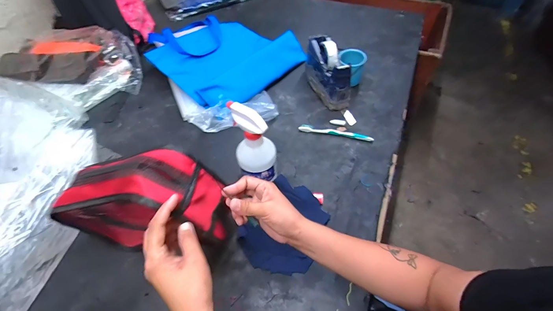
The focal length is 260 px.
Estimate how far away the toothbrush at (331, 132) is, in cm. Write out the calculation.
Opposite edges: (298, 127), (374, 139)
Real size across the view ≈ 19.1 cm
Size in the image = √((374 - 298)² + (139 - 127)²) = 77 px
Depth = focal length · real size / size in the image = 260 · 19.1 / 77 = 64.5 cm
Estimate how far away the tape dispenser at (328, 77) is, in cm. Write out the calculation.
Opposite edges: (329, 36), (327, 107)
Real size across the view ≈ 19.8 cm
Size in the image = √((329 - 327)² + (107 - 36)²) = 71 px
Depth = focal length · real size / size in the image = 260 · 19.8 / 71 = 72.5 cm
